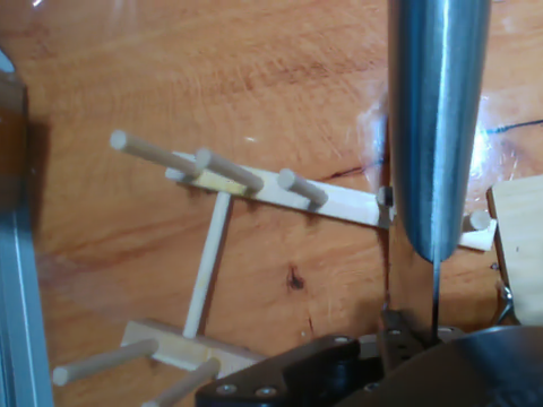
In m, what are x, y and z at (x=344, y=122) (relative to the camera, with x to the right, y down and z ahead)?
(0.048, -0.054, 0.337)

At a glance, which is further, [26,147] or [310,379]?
[26,147]

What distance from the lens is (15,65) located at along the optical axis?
40.5 centimetres

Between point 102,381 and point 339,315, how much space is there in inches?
7.07

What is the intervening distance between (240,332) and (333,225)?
3.84 inches

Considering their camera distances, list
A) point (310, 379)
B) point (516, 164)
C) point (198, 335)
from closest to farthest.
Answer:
point (310, 379) < point (516, 164) < point (198, 335)

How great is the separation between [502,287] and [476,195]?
0.059 m

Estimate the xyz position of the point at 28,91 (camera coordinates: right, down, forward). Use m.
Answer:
(-0.181, -0.084, 0.402)

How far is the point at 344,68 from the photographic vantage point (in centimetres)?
33.9

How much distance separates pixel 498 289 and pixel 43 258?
12.61 inches

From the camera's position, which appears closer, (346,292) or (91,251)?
(346,292)

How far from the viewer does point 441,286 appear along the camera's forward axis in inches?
12.48

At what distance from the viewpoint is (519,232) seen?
0.289m

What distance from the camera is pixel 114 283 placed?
1.242 feet

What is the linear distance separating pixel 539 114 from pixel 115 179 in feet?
0.949

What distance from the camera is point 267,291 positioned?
348mm

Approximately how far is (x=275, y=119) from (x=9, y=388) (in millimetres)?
283

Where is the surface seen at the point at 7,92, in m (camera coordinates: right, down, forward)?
(-0.187, -0.079, 0.382)

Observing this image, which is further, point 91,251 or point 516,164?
point 91,251

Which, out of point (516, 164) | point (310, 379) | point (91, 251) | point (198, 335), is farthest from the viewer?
point (91, 251)

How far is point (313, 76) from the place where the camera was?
0.344m

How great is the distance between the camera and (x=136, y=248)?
375 millimetres

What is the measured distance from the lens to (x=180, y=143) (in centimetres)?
36.8
